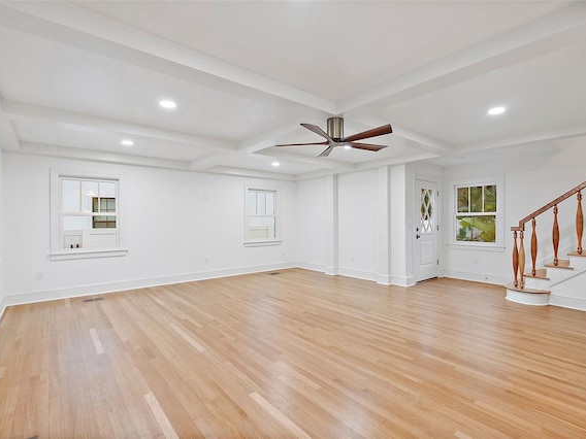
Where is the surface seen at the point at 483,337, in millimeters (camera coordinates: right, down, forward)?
(2070, 1283, 3224)

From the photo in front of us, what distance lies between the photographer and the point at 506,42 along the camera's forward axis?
203 cm

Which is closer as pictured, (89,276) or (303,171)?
(89,276)

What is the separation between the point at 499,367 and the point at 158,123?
452cm

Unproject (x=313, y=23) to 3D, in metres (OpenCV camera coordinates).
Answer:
(0.13, -1.28, 1.97)

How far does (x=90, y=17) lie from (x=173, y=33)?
1.55 feet

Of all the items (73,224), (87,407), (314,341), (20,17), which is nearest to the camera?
(20,17)

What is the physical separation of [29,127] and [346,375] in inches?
189

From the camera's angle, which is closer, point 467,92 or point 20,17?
point 20,17

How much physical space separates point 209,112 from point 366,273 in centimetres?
469

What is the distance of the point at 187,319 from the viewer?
401 centimetres

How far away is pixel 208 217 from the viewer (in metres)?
6.97

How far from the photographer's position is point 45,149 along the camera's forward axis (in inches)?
197

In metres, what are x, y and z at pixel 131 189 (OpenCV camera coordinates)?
(-3.10, -0.58, 5.99)

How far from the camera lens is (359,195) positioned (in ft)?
22.6

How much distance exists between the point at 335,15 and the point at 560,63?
1969 mm

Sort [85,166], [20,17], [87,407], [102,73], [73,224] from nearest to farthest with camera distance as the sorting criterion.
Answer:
[20,17], [87,407], [102,73], [85,166], [73,224]

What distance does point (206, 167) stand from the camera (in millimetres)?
6292

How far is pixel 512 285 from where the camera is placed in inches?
186

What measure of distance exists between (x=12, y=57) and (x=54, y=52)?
36 cm

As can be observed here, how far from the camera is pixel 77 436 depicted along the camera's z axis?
1.86 m

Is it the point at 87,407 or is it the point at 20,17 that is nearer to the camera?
the point at 20,17

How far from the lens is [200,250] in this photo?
6819mm
